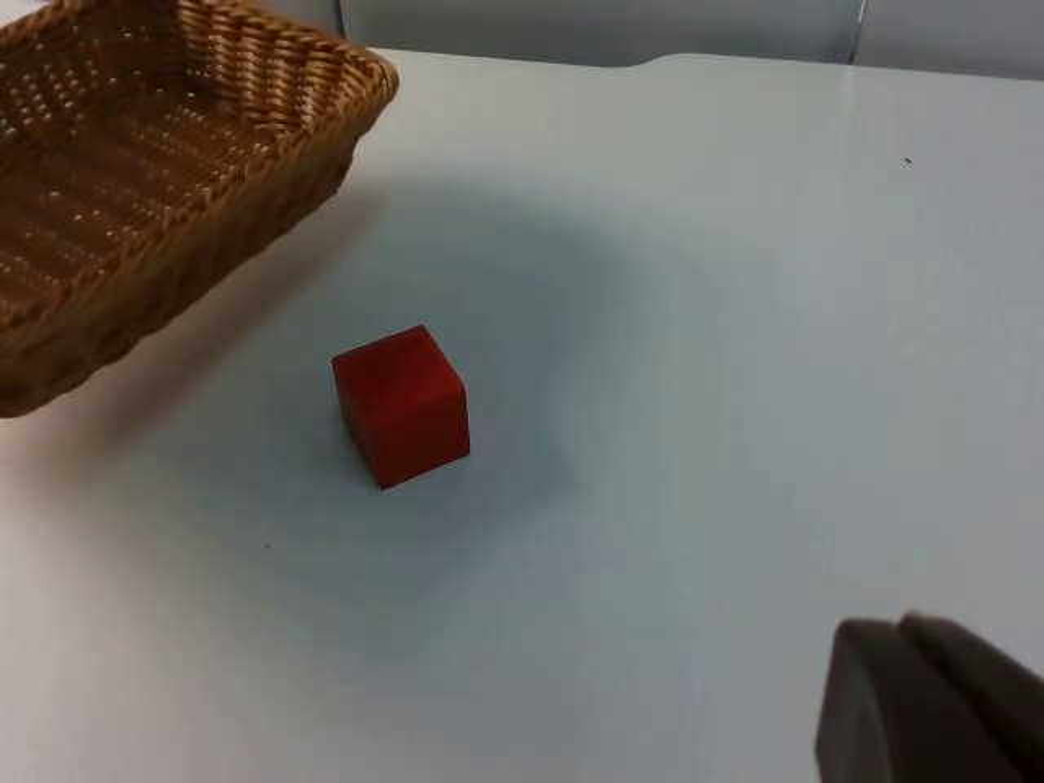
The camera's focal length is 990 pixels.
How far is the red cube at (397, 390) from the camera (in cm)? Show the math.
True size ≈ 6.7 cm
Edges: (378, 341), (429, 468)
Apparent size = √((429 - 378)² + (468 - 341)²) = 137 px
Distance from the camera = focal length × true size / apparent size = 990 × 6.7 / 137 = 48.4 cm
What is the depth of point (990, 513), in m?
0.483
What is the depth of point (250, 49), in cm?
59.2
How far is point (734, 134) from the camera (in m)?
0.699
